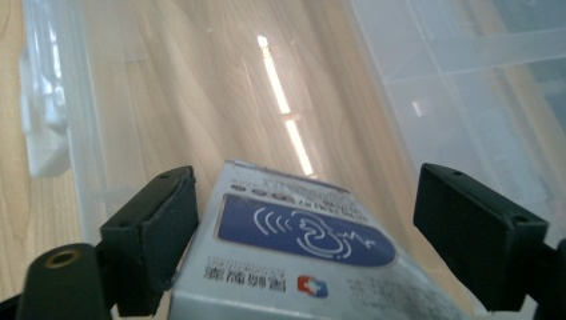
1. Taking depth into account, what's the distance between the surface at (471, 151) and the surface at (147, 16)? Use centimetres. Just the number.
30.6
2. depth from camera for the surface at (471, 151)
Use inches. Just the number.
10.6
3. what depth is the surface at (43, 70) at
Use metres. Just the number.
0.200
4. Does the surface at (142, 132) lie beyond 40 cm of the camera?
No.
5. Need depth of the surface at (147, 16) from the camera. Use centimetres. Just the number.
23.0
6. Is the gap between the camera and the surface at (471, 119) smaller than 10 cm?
No.
